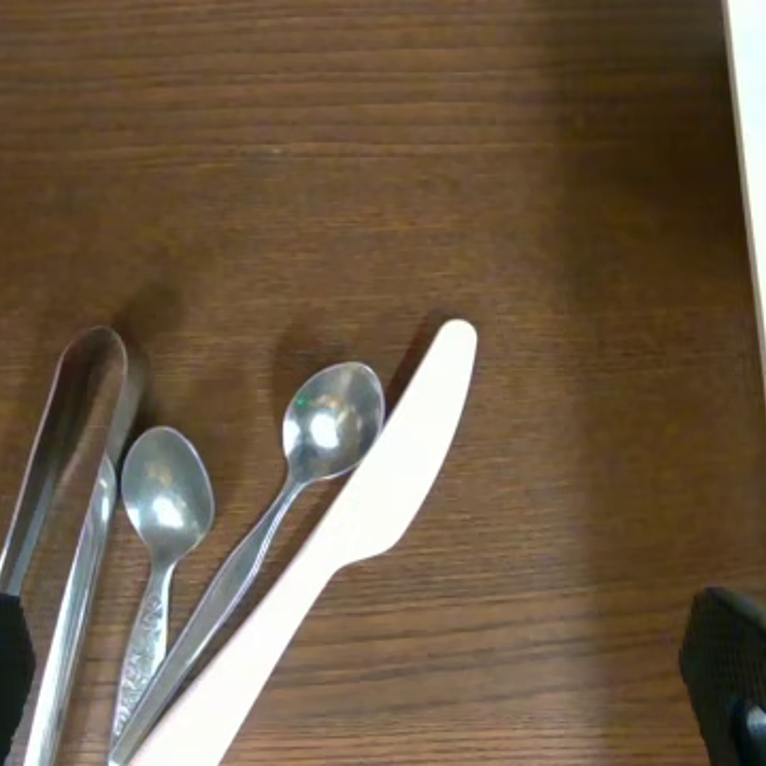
if the hand moves 0.2 meters straight ahead, does it still fall short of the white knife
no
Sideways, where's the spoon seen at 169,490 compared to the fingertips? Reply in plain English.
Just about 0.05 meters left.
how far in front of the tool tip is the spoon seen at 169,490, along the approach
Reply in plain English.
0.09 meters along the approach axis.
So if I just push forward from here, do I pass within 0.031 meters of the white knife?
no
